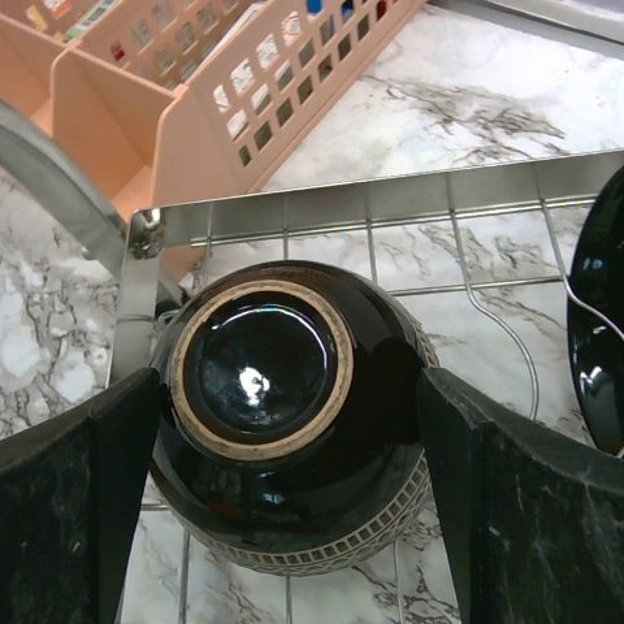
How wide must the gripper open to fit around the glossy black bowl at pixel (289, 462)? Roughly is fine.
7 centimetres, roughly.

